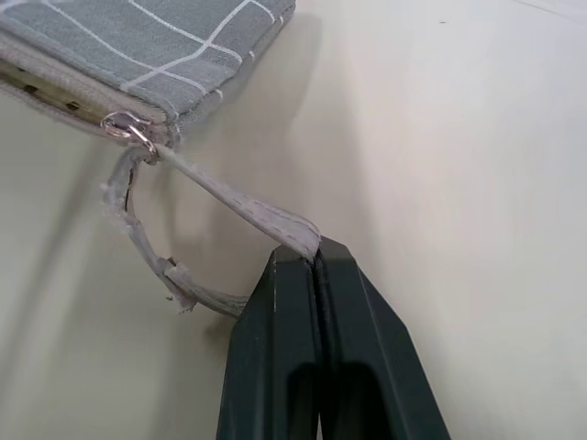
* **measured distance the grey fabric strap at (x=230, y=203) to pixel (x=21, y=291):** 6.3 centimetres
* **depth at the grey fabric strap at (x=230, y=203):** 9.2 centimetres
* **pixel (x=391, y=113) vs pixel (x=118, y=41) closest:** pixel (x=118, y=41)
* **viewer distance to pixel (x=271, y=109):** 13.8 centimetres
